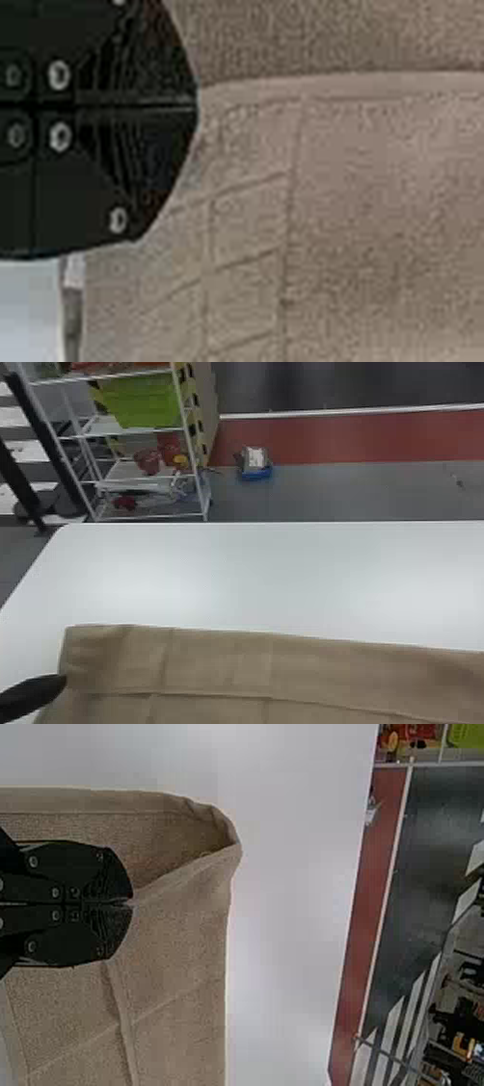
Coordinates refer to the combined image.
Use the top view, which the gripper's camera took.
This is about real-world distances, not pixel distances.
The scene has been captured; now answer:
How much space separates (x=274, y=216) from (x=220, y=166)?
2.7 cm

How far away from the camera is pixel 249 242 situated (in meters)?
0.288

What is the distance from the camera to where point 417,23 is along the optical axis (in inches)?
10.56

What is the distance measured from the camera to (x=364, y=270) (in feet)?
0.981

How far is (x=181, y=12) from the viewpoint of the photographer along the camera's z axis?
0.859 ft

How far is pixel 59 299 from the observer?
0.967ft

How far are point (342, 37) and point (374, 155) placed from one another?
46mm

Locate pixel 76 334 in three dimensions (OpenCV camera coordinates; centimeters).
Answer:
(-5.3, 5.2, 29.6)

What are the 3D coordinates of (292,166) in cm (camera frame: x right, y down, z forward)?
(1.8, -0.5, 28.1)

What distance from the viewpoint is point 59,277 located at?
29.2 centimetres

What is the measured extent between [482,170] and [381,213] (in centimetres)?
4.2

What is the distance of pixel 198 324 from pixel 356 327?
0.059 m

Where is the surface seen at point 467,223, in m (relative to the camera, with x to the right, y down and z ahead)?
(0.087, 0.018, 0.297)

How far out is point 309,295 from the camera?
0.983ft

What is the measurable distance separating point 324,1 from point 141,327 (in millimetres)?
130

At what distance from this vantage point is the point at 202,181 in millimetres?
279

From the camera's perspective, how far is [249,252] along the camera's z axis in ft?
0.951

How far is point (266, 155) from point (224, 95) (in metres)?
0.027
